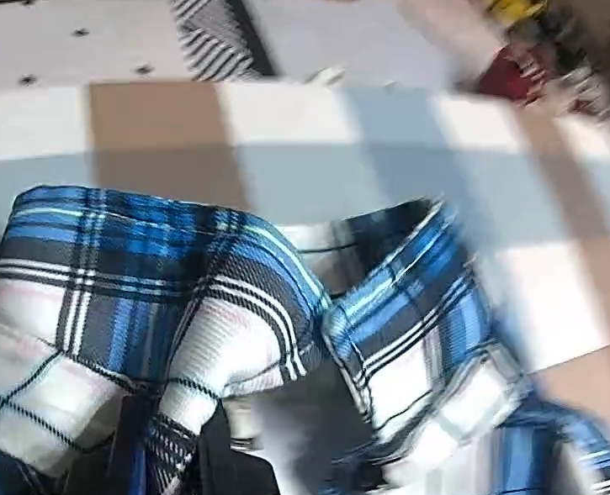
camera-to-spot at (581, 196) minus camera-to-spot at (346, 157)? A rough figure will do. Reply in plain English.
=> The depth gap between the spot at (346, 157) and the farther spot at (581, 196) is 7 cm.
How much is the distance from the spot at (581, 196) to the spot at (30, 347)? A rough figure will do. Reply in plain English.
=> Straight-line distance, the spot at (581, 196) to the spot at (30, 347): 32 cm.
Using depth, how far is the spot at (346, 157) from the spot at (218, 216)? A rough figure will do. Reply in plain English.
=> Taking depth into account, the spot at (346, 157) and the spot at (218, 216) are 11 cm apart.
